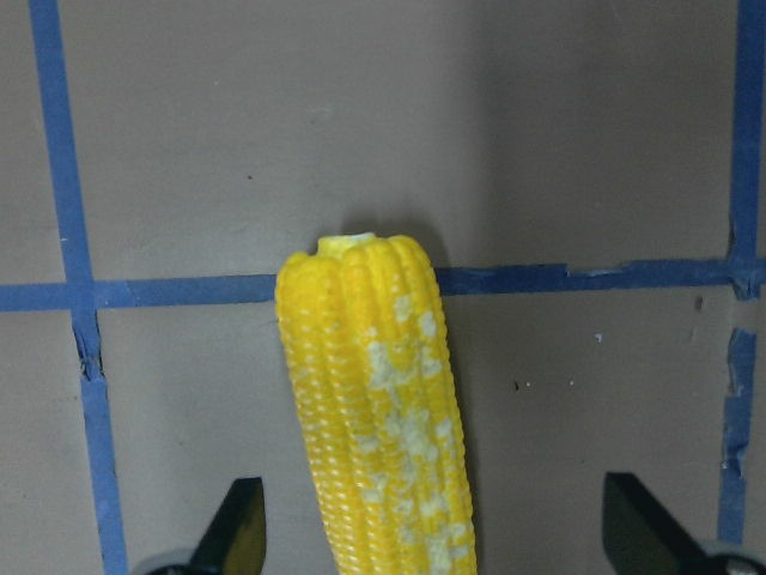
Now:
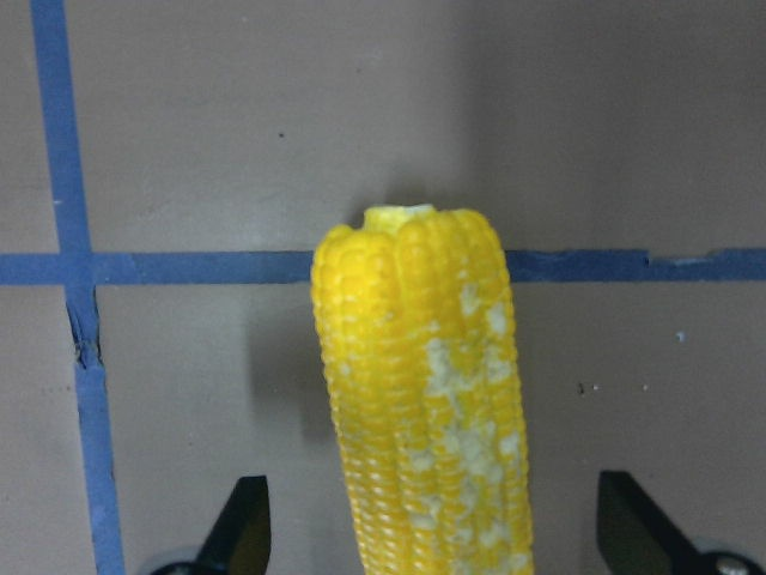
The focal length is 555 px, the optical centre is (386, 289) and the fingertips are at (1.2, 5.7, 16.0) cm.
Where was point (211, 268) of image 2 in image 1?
[194, 291]
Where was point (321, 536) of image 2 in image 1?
[296, 521]
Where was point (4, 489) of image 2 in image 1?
[21, 488]
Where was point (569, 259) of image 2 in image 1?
[499, 274]
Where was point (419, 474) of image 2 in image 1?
[367, 455]
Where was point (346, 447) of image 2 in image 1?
[308, 438]
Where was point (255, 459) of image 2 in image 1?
[237, 455]
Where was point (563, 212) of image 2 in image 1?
[491, 234]
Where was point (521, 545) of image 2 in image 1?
[459, 516]
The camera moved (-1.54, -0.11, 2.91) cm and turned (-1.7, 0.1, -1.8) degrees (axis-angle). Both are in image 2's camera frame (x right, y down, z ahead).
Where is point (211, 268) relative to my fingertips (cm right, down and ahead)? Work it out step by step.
In image 1: (194, 291)
Lens distortion: small
With the camera's turn undone = (194, 291) rotated by (1.7, -0.1, 1.8) degrees = (193, 268)
Parallax in x = 193 - 211 = -18 px
Pixels from centre = 193 - 386 = -193 px
Depth = (focal length * move right - pixels from centre * move ahead) / parallax = (555 * (-1.54) - (-193) * 2.91) / (-18) = (-854.7 - (-561.63)) / (-18) = -293.07 / (-18) = 16.3 cm
Right of the camera = (x - centre x) * depth / focal length = (211 - 386) * 16.3 / 555 = -5.1 cm
Down from the camera = (y - centre y) * depth / focal length = (268 - 289) * 16.3 / 555 = -0.6 cm
Offset = (right, down, depth) - fingertips = (-5.1, -0.6, 16.3) - (1.2, 5.7, 16.0) = (-6.3, -6.3, 0.3) cm
Would closing now pinch that exact spot? no
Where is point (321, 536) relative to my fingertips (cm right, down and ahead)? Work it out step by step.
In image 1: (296, 521)
Lens distortion: small
With the camera's turn undone = (296, 521) rotated by (1.7, -0.1, 1.8) degrees = (289, 499)
Parallax in y = 499 - 536 = -37 px
Pixels from centre = 499 - 289 = 210 px
Depth = (focal length * move down - pixels from centre * move ahead) / parallax = (555 * (-0.11) - 210 * 2.91) / (-37) = (-61.05 - 611.1) / (-37) = -672.15 / (-37) = 18.2 cm
Right of the camera = (x - centre x) * depth / focal length = (321 - 386) * 18.2 / 555 = -2.1 cm
Down from the camera = (y - centre y) * depth / focal length = (536 - 289) * 18.2 / 555 = 8.1 cm
Offset = (right, down, depth) - fingertips = (-2.1, 8.1, 18.2) - (1.2, 5.7, 16.0) = (-3.3, 2.4, 2.2) cm
Would closing now pinch that exact spot? no
